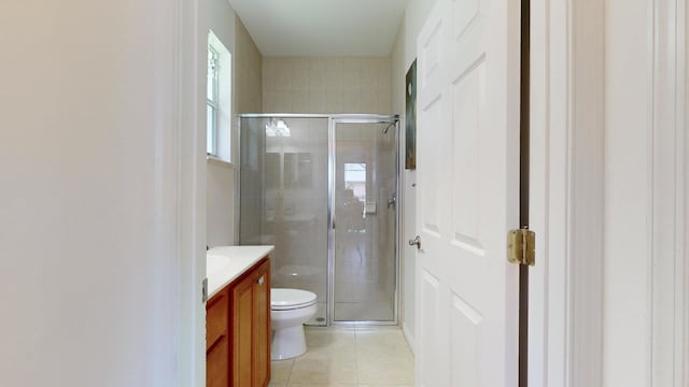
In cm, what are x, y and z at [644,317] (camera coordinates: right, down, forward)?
(48, 20, 57)

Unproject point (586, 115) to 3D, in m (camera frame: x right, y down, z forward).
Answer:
(0.45, -0.15, 0.67)

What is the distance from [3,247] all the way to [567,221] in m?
0.88

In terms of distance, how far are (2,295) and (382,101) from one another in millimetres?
3586

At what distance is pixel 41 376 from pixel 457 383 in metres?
1.14

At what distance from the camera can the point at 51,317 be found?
503 millimetres

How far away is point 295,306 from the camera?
2.42 metres

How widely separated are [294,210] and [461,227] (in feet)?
8.20

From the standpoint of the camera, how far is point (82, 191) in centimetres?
55

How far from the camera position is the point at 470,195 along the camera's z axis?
1.07m

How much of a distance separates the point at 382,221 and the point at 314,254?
0.73 metres

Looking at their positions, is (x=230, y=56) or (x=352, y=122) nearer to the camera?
(x=230, y=56)

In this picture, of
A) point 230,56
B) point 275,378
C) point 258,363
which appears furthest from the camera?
point 230,56

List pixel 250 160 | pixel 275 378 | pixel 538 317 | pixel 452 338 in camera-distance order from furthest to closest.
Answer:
pixel 250 160 → pixel 275 378 → pixel 452 338 → pixel 538 317

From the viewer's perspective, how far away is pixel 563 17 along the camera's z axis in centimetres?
69

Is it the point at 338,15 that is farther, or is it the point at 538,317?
the point at 338,15

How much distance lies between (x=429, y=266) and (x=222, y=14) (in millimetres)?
2235

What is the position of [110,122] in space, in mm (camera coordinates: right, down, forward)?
(-392, -120, 597)

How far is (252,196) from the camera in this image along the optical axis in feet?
10.8

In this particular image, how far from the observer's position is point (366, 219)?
3479mm

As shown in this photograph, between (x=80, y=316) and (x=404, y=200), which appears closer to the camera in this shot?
(x=80, y=316)

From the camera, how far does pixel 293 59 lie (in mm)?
3715

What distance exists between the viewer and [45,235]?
49 centimetres
